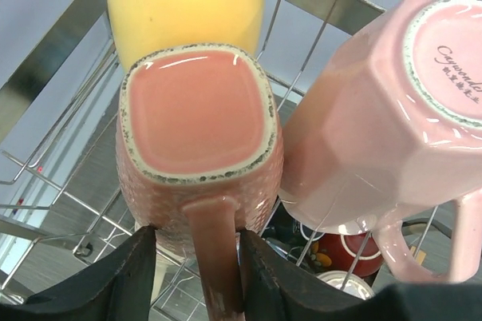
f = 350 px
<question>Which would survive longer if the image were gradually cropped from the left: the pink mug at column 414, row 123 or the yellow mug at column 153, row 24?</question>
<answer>the pink mug</answer>
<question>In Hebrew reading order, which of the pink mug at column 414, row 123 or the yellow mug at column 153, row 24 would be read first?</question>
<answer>the pink mug</answer>
